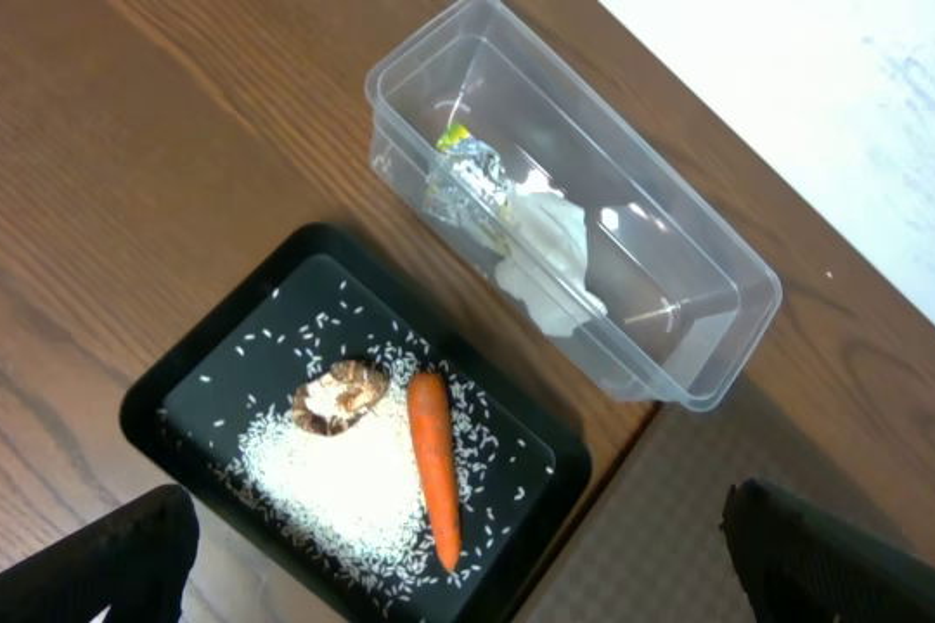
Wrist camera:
Question: How far forward of the tool tip is the orange carrot at (430, 416), along the tool axis? Measure in inches. Digits only.
Answer: 9.7

Question: Quick one: lateral offset from the jaws to the orange carrot at (430, 416)? Measure in inches.
Answer: 0.9 left

Question: For the next grasp on the black tray at (172, 407), shift left or shift right?
Answer: left

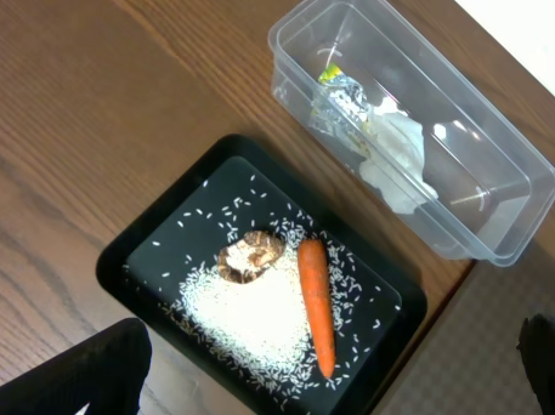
Question: How far forward of the tool tip is the orange carrot at (313, 268), along the tool axis? Measure in inches. Digits only.
Answer: 9.7

Question: Quick one: lateral offset from the jaws to the black tray at (234, 170)? Measure in inches.
Answer: 4.2 left

Question: For the next grasp on the orange carrot at (313, 268), shift left or shift right?
Answer: left

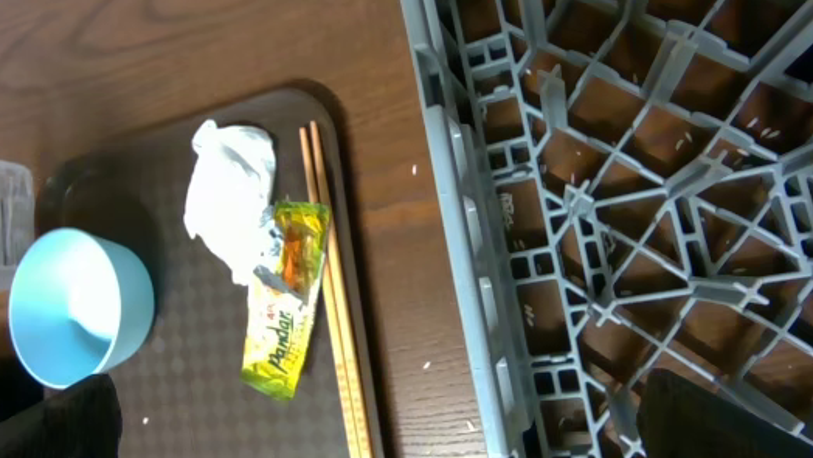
Question: How far forward of the tool tip is the light-blue cup at (83, 287), along the tool axis? Measure in inches. Digits only.
Answer: 11.5

Question: Quick one: lateral offset from the jaws to the light-blue cup at (83, 287)? Measure in inches.
Answer: 10.1 left

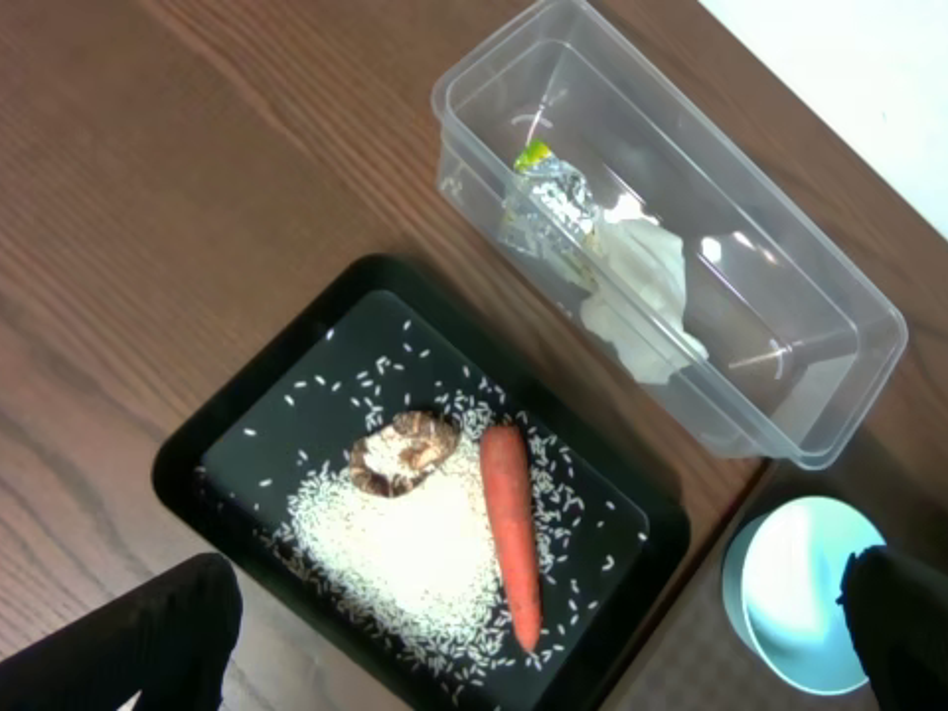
Question: How far forward of the tool tip is the light-blue cup at (790, 552), along the tool axis? Measure in inches. Digits only.
Answer: 10.8

Question: Quick one: lateral offset from the jaws to the orange carrot at (506, 474)? Measure in inches.
Answer: 0.9 left

